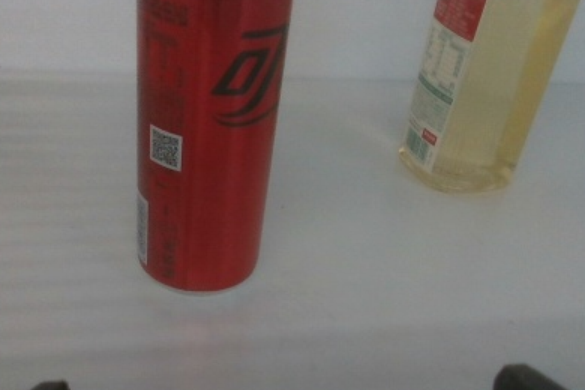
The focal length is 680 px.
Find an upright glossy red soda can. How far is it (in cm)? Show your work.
Location: (210, 131)
Endpoints: (138, 136), (273, 136)
Apparent size = 273 - 138 = 135 px
Real size ~ 5.3 cm
Distance from the camera = focal length * real size / apparent size = 680 * 5.3 / 135 = 26.7 cm
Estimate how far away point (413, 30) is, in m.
0.516
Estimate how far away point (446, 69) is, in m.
0.382
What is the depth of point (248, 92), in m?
0.243
